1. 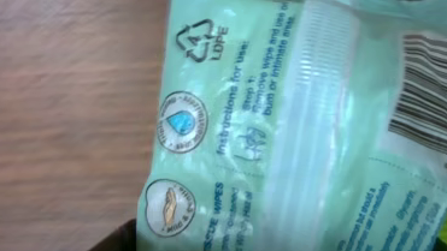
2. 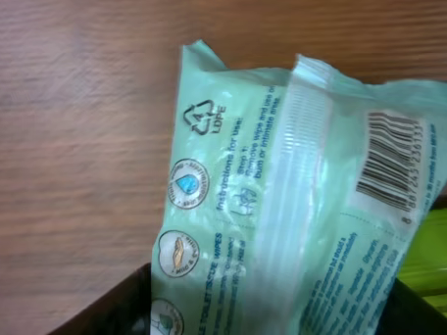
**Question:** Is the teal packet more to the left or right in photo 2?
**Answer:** Right

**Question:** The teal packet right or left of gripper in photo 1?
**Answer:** Right

